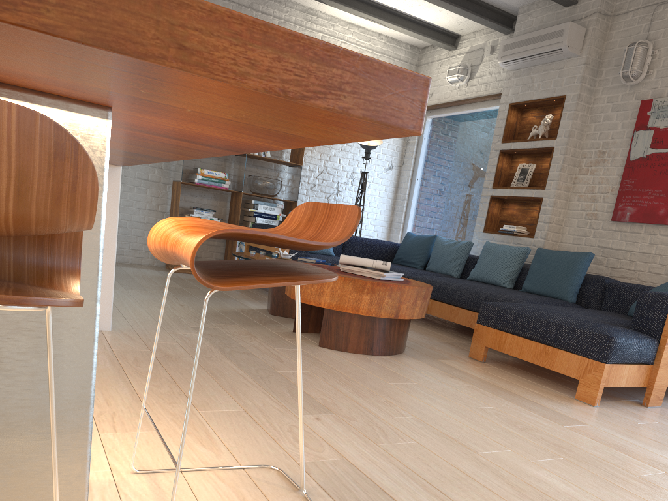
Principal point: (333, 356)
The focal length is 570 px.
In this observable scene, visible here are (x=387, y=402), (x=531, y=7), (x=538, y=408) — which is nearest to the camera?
(x=387, y=402)

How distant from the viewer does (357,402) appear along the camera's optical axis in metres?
2.45

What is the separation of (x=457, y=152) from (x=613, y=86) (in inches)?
80.4

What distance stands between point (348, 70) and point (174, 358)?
7.16ft

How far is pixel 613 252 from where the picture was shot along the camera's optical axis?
4771 mm

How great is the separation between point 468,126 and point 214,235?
6.18m

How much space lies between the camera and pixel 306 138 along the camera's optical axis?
937 mm

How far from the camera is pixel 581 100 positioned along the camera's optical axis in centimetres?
493

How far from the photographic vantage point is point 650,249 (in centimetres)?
449

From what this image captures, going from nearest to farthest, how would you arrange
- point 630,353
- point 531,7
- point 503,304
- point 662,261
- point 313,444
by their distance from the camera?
point 313,444 → point 630,353 → point 503,304 → point 662,261 → point 531,7

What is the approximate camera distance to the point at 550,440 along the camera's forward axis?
234 cm

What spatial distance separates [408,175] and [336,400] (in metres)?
5.55

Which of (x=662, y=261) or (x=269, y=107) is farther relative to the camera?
(x=662, y=261)

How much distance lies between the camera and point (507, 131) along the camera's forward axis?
564 centimetres

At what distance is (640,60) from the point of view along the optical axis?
176 inches

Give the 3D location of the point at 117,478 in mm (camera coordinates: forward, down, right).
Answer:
(1471, 316, -561)

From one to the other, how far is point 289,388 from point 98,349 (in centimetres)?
93

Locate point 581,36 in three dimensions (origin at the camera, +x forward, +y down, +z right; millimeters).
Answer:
(4840, -2726, 2107)

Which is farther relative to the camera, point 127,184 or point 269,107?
point 127,184

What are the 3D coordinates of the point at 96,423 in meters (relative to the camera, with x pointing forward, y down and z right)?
(1.80, 0.21, -0.75)

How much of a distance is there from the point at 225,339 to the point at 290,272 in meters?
2.08

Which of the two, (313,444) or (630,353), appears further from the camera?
(630,353)

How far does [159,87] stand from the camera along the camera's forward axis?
70 cm
